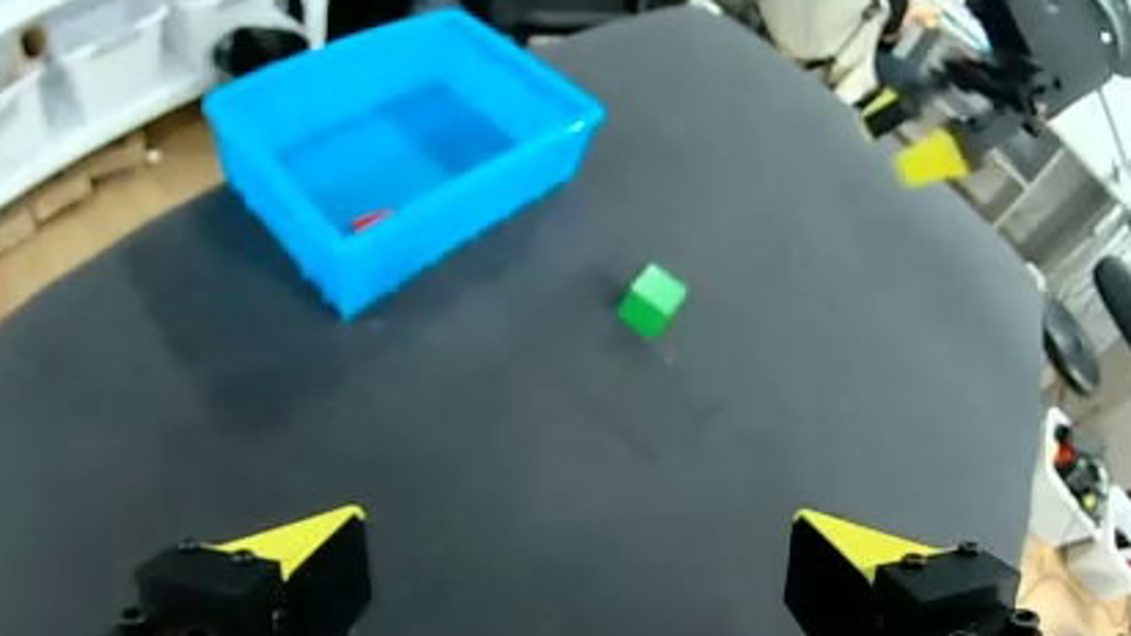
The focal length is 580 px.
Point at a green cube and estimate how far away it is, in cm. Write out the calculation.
Location: (650, 301)
Opposite edges: (631, 331), (669, 274)
Span in pixels = √((669 − 631)² + (331 − 274)²) = 69 px
Actual span ≈ 4.5 cm
Depth = focal length × actual span ÷ span in pixels = 580 × 4.5 ÷ 69 = 37.8 cm
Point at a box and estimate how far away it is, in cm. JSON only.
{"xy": [474, 216], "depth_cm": 36.7}
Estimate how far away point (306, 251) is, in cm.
30.5
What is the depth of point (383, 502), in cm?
26.9
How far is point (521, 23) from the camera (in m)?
1.28
